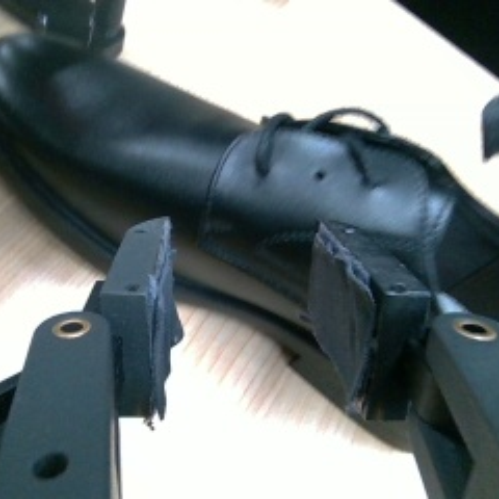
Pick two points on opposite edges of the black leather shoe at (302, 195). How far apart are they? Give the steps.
Real span ~ 7.7 cm
Edge pixels: (275, 315), (321, 117)
Span in the image = sqrt((321 - 275)**2 + (315 - 117)**2) = 203 px
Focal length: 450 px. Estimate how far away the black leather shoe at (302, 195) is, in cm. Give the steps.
Depth = focal length * real span / span in the image = 450 * 7.7 / 203 = 17.1 cm
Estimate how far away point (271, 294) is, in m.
0.169
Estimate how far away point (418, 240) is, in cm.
13.1
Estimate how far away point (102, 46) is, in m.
0.260
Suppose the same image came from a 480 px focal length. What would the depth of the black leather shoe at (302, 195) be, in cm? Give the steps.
Depth = focal length * real span / span in the image = 480 * 7.7 / 203 = 18.2 cm
